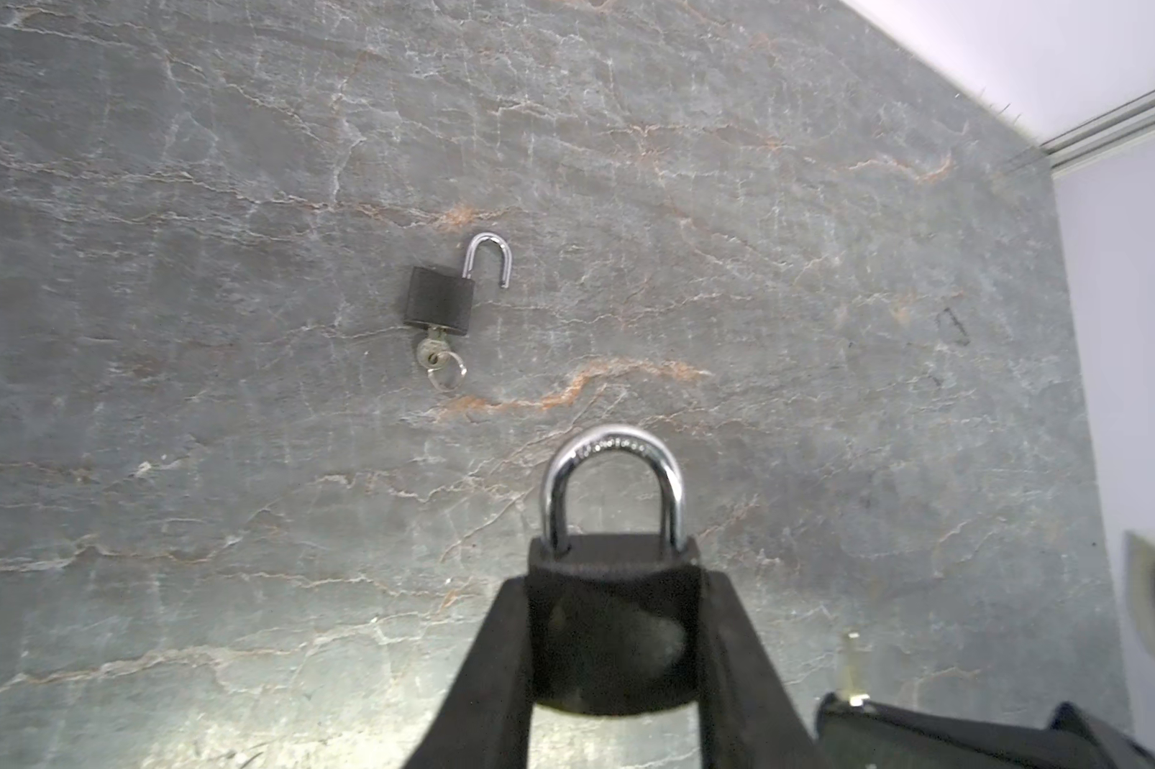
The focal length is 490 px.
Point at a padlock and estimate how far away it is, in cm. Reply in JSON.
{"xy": [611, 587], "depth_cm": 8.3}
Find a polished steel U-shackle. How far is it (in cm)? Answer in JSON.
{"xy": [611, 438], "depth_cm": 8.7}
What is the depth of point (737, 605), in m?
0.083
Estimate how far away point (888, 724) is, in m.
0.157
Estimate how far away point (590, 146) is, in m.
0.327
